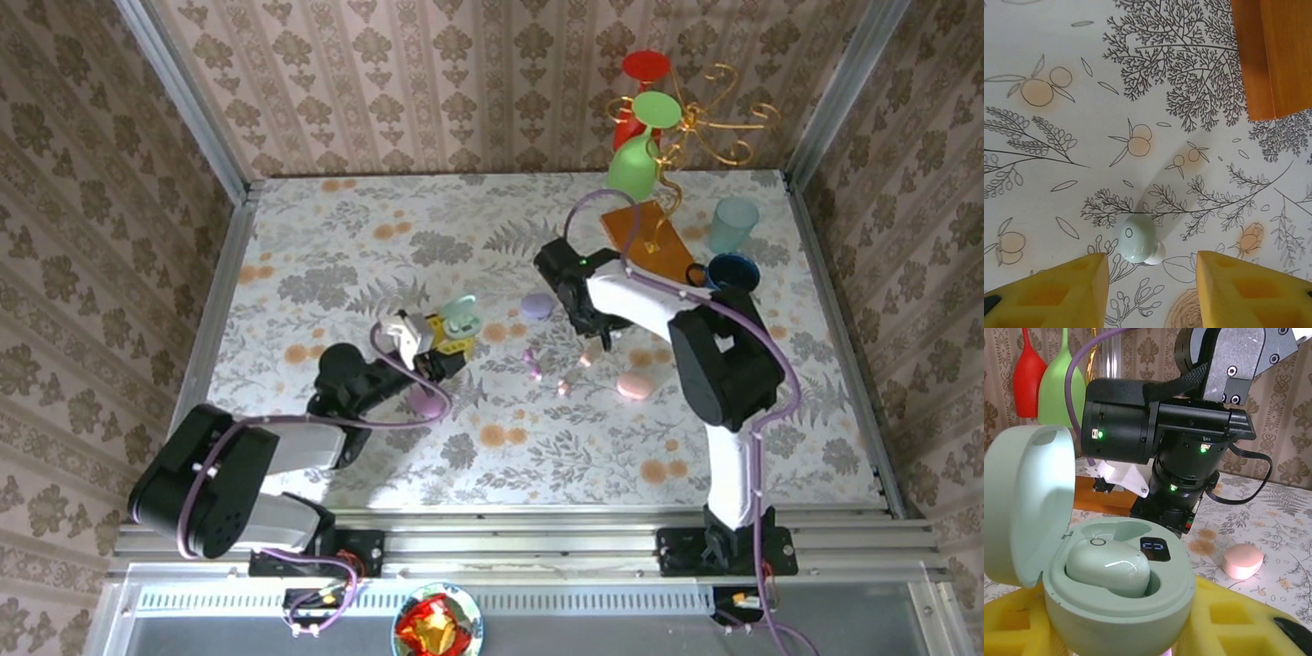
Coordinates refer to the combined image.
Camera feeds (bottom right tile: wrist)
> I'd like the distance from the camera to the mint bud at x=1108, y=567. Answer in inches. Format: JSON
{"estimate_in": 2.4}
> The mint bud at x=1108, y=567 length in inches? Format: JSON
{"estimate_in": 0.8}
